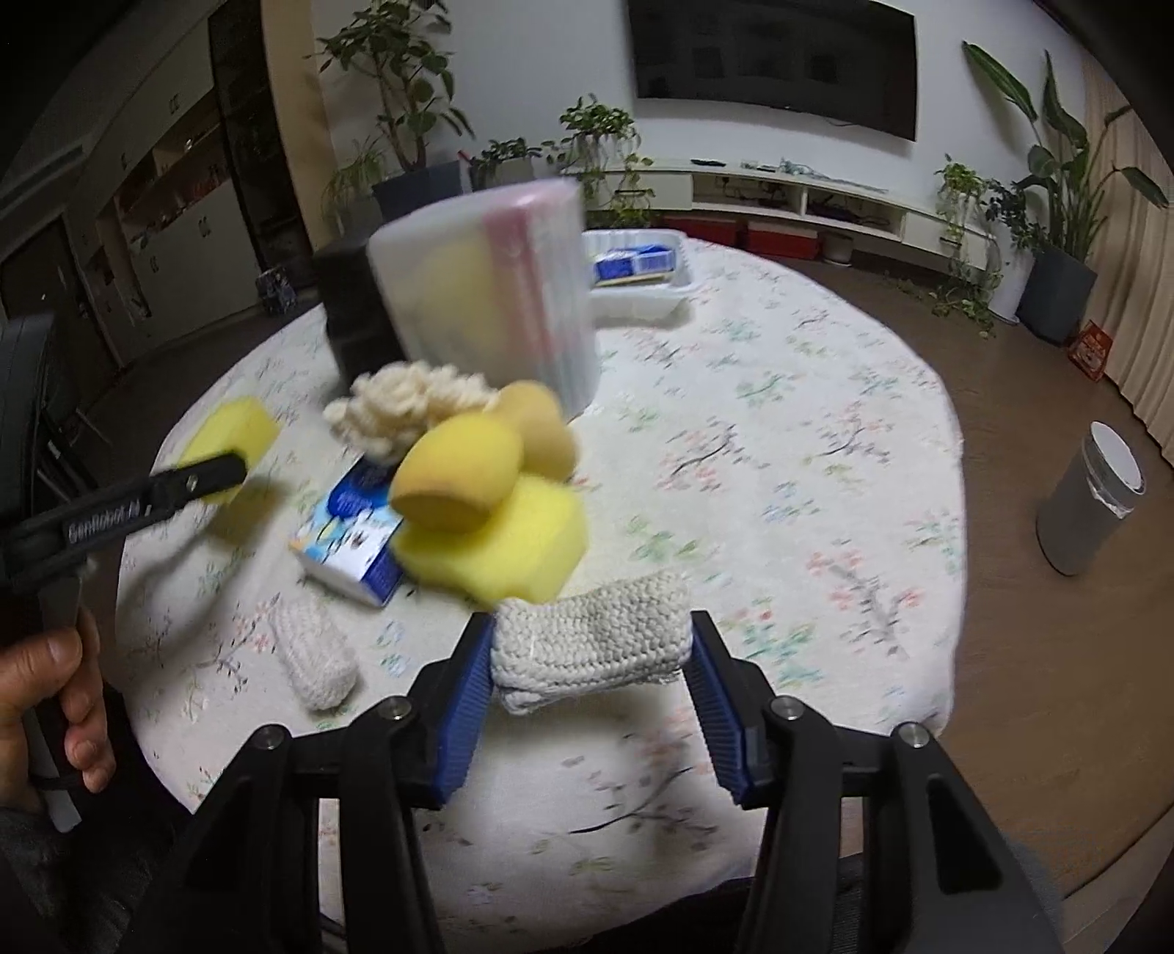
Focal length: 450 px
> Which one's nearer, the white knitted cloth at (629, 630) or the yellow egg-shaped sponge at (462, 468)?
The white knitted cloth is closer to the camera.
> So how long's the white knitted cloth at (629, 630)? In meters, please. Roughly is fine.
Around 0.05 m long.
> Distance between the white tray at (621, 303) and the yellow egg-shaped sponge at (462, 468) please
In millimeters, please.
Close to 226 mm.
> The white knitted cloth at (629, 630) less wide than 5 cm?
Yes.
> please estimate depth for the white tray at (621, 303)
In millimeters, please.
It's about 310 mm away.
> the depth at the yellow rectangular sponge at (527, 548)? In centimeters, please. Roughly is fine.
The yellow rectangular sponge at (527, 548) sits about 16 cm away.
